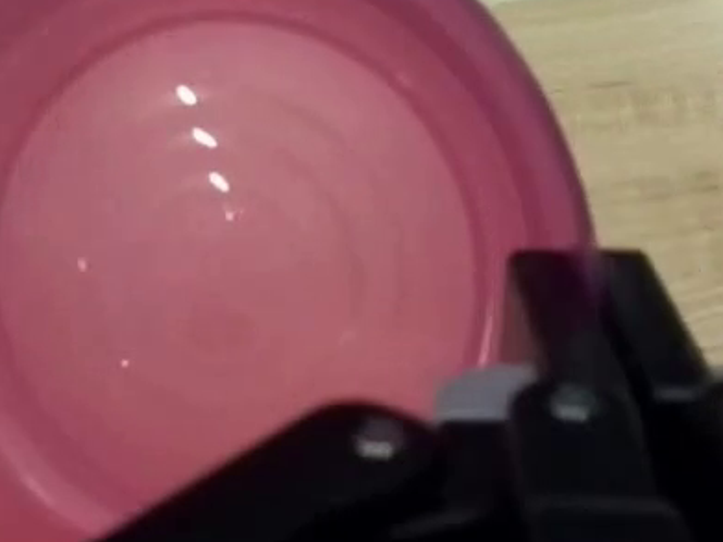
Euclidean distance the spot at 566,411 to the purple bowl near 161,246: 95mm
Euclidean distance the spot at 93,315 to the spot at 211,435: 26mm
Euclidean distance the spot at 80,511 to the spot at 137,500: 9mm
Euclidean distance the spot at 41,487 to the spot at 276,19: 77mm
